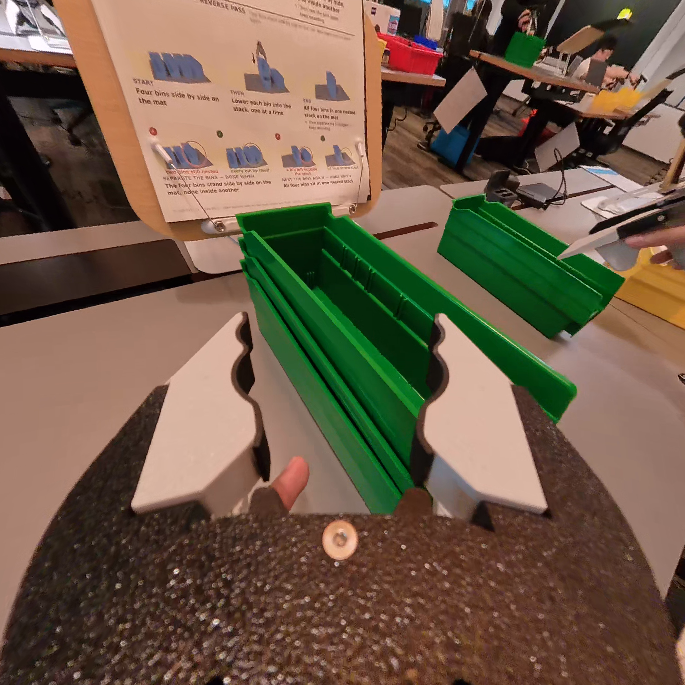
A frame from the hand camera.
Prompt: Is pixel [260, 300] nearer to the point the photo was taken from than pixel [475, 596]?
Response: Nope

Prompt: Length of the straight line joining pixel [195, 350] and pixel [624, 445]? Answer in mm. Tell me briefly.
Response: The distance is about 557 mm.

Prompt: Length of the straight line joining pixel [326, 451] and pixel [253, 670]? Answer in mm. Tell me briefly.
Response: Roughly 270 mm.

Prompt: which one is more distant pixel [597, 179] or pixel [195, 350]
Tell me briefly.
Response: Pixel [597, 179], I'd say.

